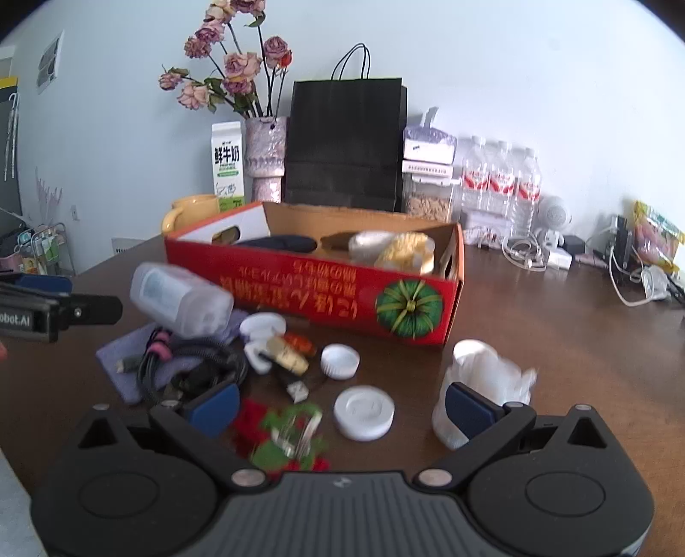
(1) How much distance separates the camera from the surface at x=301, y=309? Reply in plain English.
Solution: Approximately 30.2 cm.
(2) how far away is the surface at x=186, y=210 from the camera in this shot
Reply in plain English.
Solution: I'd say 49.1 cm.
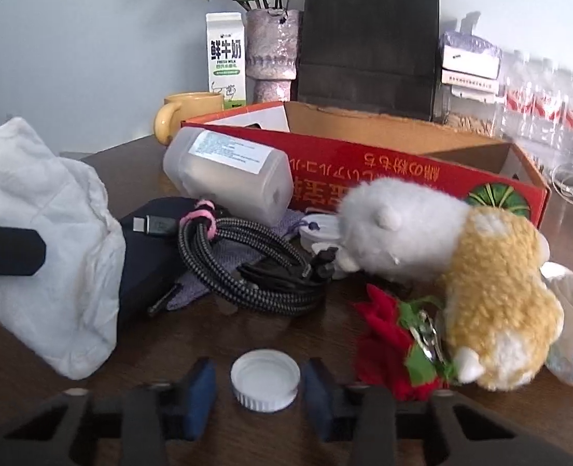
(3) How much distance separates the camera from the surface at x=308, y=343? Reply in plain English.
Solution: Approximately 18.8 cm.
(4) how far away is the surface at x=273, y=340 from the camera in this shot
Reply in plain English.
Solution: I'd say 18.8 cm.
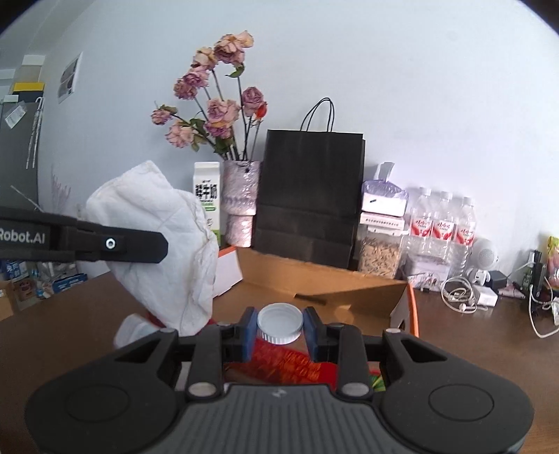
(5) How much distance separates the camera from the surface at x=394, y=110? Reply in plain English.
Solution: Approximately 55.3 cm.
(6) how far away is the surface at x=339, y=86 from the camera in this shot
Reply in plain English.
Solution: I'd say 58.6 cm.
